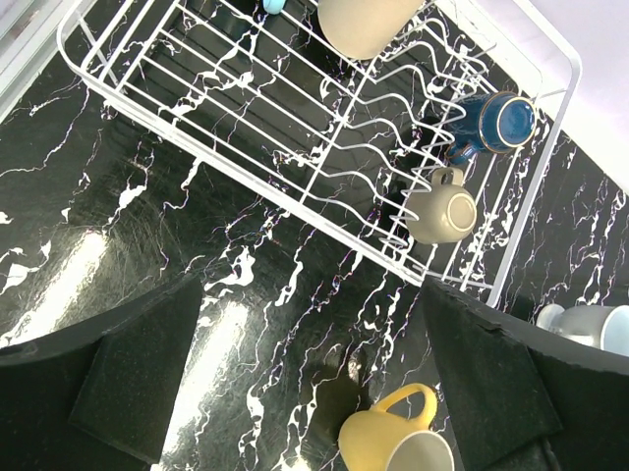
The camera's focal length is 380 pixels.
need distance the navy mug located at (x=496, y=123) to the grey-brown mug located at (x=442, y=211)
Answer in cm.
10.5 cm
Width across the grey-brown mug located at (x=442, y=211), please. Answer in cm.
7.3 cm
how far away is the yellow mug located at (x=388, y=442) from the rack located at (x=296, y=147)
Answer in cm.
30.3 cm
